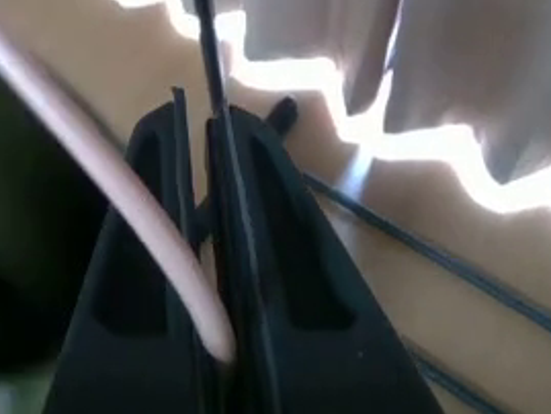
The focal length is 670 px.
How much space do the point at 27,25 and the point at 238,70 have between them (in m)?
0.48

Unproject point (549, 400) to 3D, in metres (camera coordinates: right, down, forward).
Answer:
(0.375, 0.269, 1.031)

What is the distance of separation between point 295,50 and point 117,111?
356mm

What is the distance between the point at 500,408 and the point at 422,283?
0.20 m

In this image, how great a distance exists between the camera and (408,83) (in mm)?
1092

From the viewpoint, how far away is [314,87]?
3.969 ft

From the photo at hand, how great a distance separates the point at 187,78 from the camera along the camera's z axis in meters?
1.25

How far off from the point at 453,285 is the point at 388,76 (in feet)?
1.15

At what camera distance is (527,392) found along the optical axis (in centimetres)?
103.6

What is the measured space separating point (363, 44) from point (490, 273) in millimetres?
403

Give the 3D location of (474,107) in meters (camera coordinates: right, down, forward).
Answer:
(0.305, -0.159, 1.103)

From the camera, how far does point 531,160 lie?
1.12 meters

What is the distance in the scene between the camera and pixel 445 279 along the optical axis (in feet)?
3.59

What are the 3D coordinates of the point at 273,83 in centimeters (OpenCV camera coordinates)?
(-0.7, -22.9, 122.6)

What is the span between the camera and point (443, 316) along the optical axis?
1.08 meters

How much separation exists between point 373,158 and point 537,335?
35.6 cm

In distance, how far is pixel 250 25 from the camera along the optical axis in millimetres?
1157

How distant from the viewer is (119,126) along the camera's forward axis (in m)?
1.24
